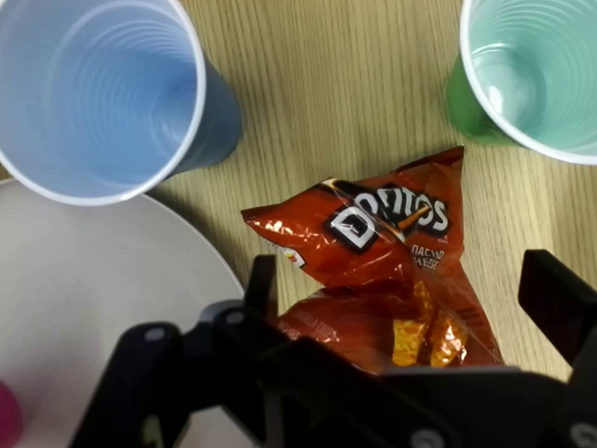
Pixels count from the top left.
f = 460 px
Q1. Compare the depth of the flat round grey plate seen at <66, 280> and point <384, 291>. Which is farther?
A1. flat round grey plate seen at <66, 280>

